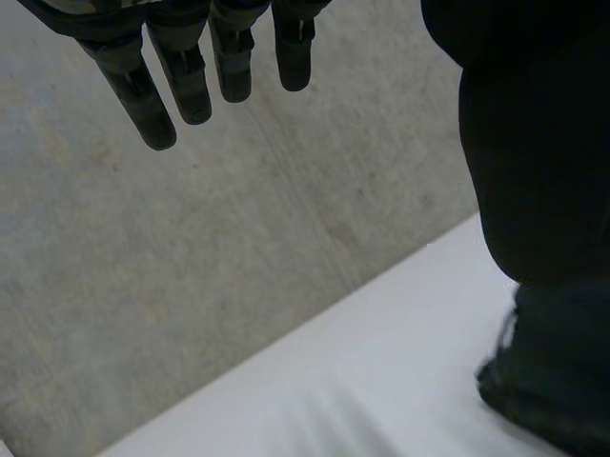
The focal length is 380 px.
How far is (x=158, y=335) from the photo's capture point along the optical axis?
1.952 ft

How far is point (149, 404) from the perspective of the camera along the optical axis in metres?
0.591

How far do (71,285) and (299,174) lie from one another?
40.0cm

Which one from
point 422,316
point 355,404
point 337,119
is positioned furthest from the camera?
point 337,119

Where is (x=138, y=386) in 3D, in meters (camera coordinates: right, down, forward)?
(-0.264, 0.245, 0.587)

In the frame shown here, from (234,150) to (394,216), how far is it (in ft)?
1.016

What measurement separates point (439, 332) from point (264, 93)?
1.544 feet

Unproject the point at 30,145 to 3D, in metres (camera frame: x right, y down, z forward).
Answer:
(-0.408, -0.129, 0.550)

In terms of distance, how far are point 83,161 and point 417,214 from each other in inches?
22.60

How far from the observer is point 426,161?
71.1 cm

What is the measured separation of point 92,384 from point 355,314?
0.418 meters

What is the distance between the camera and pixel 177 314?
60.2 centimetres

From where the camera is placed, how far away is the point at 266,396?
1.506ft

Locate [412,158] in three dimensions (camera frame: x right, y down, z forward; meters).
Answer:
(0.200, -0.138, 0.704)

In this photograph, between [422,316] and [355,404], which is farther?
[422,316]

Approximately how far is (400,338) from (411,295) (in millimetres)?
110

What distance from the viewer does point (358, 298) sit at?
24.67 inches

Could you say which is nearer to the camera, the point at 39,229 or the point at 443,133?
the point at 39,229

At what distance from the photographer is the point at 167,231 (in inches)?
23.55

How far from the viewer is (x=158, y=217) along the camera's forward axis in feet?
1.951

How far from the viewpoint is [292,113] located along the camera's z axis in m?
0.648

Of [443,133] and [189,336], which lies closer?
[189,336]

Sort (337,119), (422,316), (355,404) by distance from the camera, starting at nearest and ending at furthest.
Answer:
(355,404)
(422,316)
(337,119)
